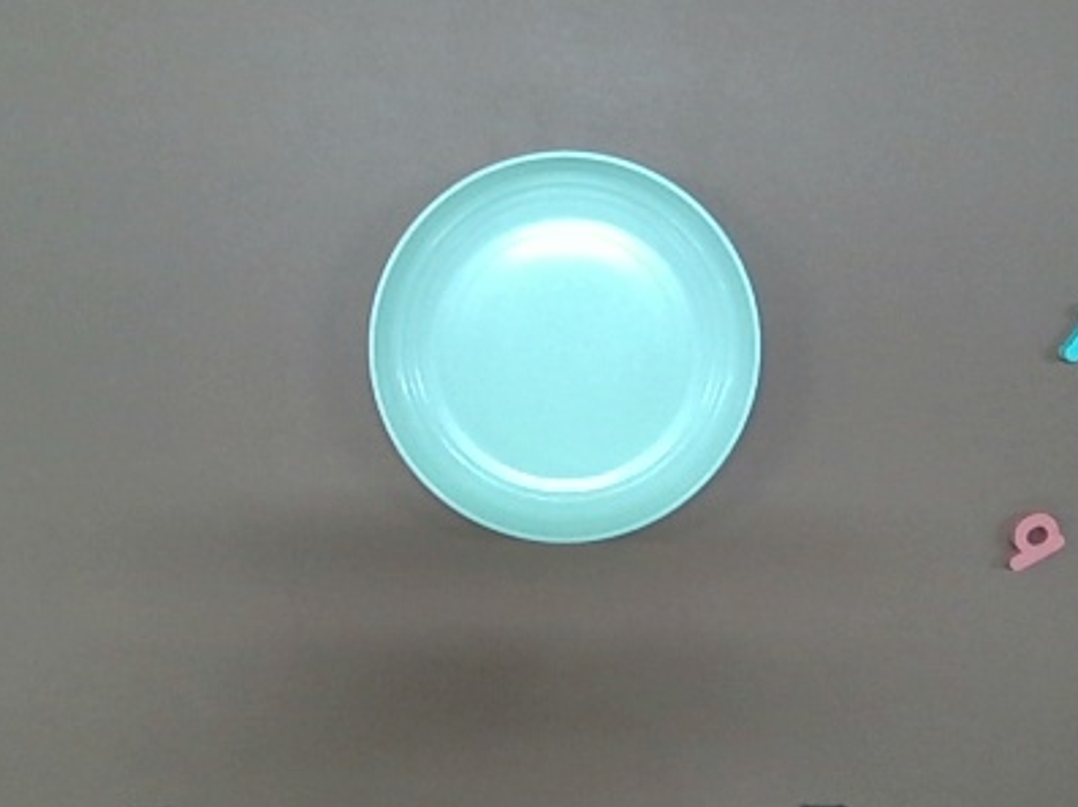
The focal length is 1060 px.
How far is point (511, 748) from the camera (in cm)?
58.7
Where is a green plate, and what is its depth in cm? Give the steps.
Location: (563, 338)
Edges: (564, 153), (564, 542)
Size in the image = 542 − 153 = 389 px
True size ≈ 19.7 cm
Depth = focal length × true size ÷ size in the image = 1060 × 19.7 ÷ 389 = 53.7 cm
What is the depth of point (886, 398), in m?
0.56
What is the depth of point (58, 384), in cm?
55.6
